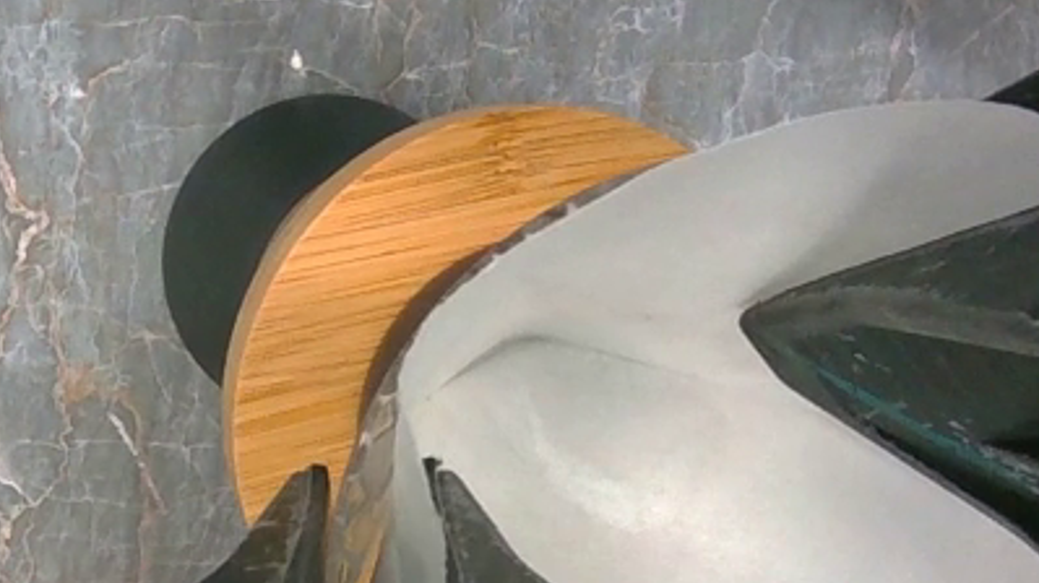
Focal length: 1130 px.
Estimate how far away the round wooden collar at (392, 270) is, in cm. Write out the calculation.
True size ≈ 7.2 cm
Edges: (225, 429), (565, 107)
Size in the image = √((565 − 225)² + (429 − 107)²) = 468 px
Distance from the camera = focal length × true size ÷ size in the image = 1130 × 7.2 ÷ 468 = 17.4 cm
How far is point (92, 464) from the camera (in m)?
0.314
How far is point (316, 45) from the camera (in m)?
0.302
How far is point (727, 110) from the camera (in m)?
0.346
